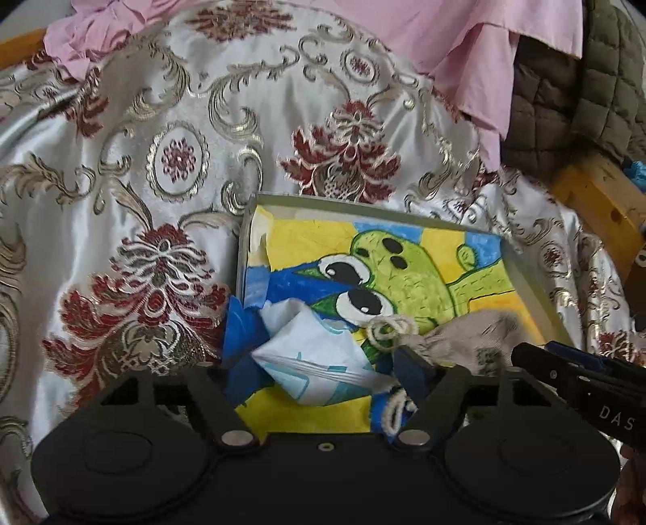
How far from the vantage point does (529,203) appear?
45.9 cm

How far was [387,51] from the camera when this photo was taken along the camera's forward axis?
15.77 inches

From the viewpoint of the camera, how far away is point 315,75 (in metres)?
0.321

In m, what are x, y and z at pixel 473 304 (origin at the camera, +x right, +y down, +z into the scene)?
(0.163, 0.028, 0.308)

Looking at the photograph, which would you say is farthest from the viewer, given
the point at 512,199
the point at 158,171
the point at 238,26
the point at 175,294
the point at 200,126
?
the point at 512,199

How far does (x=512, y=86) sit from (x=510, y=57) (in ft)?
0.266

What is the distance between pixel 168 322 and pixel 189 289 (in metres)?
0.030

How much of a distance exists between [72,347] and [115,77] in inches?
12.83

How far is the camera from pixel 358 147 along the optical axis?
1.144 ft

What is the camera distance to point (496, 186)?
42.9 cm

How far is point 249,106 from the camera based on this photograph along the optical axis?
0.283m

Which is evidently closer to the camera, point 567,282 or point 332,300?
point 332,300

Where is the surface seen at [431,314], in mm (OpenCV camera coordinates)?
(101, 35, 282)

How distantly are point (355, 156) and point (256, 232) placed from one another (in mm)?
168

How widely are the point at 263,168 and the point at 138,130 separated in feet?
0.464

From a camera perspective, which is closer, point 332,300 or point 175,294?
point 175,294

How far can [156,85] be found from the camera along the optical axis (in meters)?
0.236

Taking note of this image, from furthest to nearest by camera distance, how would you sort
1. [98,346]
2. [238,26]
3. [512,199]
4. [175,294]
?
[512,199] > [238,26] > [175,294] > [98,346]

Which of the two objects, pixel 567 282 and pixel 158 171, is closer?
pixel 158 171

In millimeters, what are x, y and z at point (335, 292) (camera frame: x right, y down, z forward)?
(7, 12, 267)

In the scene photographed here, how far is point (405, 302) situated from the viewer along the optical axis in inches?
11.14

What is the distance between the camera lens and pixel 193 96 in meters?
0.253

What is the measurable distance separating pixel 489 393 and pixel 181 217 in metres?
0.252
